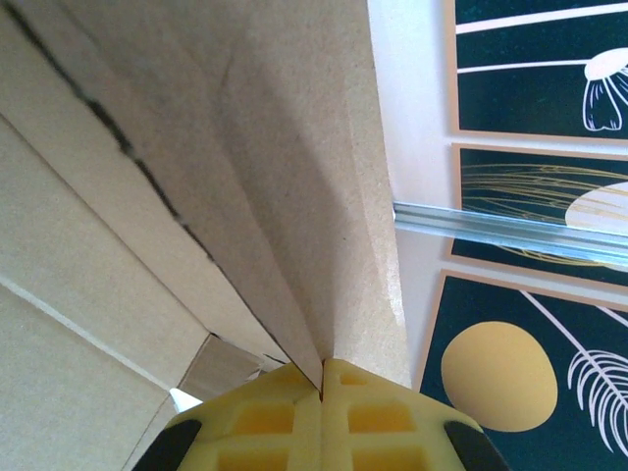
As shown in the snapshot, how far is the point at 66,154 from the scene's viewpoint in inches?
6.32

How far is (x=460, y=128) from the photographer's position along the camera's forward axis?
0.509 metres

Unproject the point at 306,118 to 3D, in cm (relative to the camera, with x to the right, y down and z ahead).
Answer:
(-0.1, -2.5, 8.1)

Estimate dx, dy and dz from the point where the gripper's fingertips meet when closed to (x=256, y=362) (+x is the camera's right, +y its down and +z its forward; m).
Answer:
(-0.043, 0.060, 0.197)

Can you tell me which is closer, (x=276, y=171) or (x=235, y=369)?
(x=276, y=171)

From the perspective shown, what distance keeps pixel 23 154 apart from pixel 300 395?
0.521ft

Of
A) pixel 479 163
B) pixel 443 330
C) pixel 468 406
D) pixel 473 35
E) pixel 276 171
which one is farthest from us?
pixel 443 330

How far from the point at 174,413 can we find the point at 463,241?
0.628 metres

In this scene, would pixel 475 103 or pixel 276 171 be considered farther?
pixel 475 103

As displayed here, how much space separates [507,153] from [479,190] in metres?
0.122

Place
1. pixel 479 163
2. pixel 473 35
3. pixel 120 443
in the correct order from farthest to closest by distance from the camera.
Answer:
pixel 479 163 → pixel 473 35 → pixel 120 443

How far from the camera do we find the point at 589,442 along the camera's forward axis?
1.904 feet

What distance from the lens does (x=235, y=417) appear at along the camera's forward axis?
0.220 feet

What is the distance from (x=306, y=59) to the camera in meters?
0.077

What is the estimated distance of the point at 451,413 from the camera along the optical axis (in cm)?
6.7

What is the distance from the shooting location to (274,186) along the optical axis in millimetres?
79

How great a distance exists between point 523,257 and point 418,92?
40.6 cm

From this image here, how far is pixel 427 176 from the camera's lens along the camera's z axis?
0.649 meters

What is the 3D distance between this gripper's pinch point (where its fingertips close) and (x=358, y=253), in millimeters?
35

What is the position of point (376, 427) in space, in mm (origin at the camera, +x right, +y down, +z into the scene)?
(12, 35, 71)

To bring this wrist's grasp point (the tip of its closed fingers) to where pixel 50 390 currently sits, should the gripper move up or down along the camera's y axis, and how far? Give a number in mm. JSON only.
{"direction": "down", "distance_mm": 41}

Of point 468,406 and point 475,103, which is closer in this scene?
point 475,103

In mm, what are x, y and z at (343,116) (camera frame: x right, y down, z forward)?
(7, -28, 90)

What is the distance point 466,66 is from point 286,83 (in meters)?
0.408

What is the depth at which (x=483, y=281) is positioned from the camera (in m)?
0.713

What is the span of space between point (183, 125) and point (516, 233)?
0.753 meters

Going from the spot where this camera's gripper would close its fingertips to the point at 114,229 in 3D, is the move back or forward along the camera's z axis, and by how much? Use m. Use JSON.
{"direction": "forward", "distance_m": 0.104}
